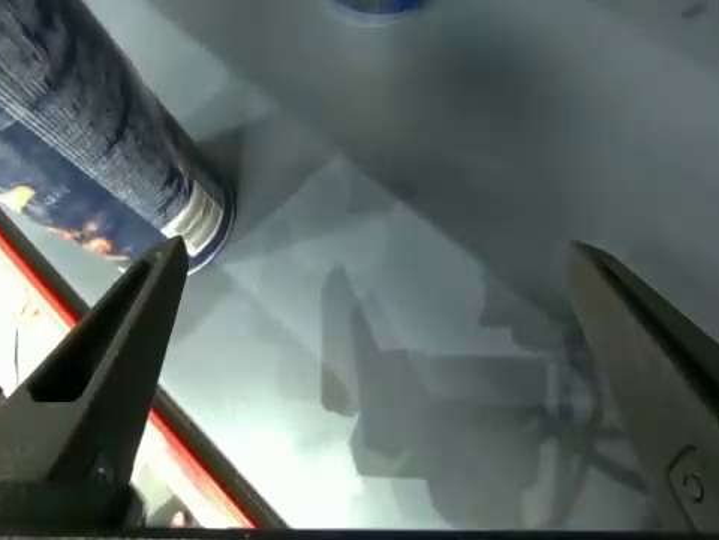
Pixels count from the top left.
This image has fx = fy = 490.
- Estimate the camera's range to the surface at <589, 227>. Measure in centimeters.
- 23.8 cm
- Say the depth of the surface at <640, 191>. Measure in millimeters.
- 242 mm
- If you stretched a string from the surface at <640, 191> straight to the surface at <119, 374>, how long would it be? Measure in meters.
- 0.246 m
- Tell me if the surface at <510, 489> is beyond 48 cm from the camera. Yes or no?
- no
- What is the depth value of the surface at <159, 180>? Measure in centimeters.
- 16.8 cm
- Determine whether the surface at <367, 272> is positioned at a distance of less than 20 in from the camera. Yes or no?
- yes
